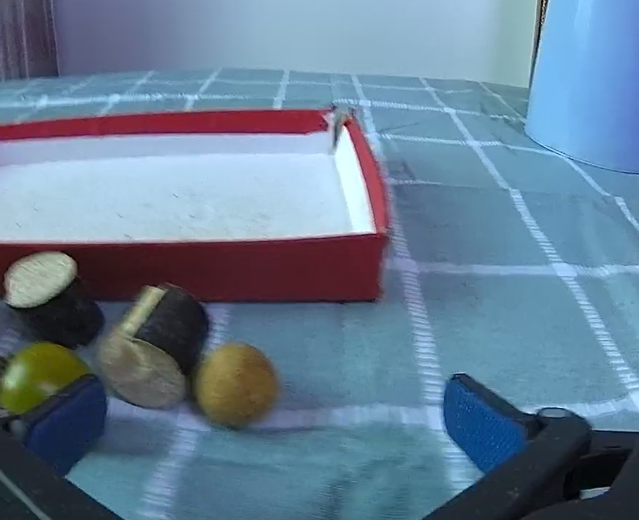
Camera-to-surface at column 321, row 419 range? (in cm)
18.3 cm
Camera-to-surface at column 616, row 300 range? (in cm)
25.4 cm
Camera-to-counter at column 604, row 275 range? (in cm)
27.5 cm
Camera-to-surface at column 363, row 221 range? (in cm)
29.0 cm
